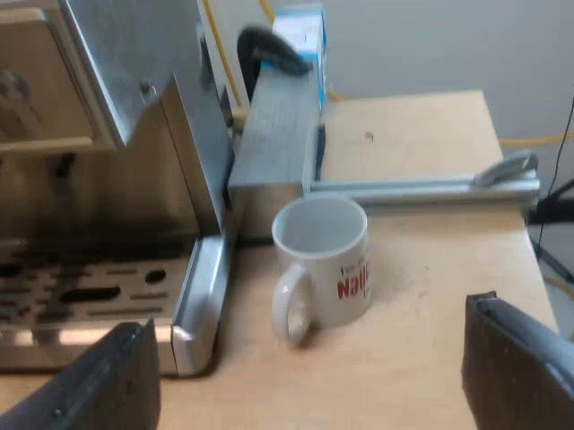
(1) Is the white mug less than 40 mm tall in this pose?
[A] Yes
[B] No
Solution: [B]
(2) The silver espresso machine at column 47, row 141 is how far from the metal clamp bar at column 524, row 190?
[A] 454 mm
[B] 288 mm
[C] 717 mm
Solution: [A]
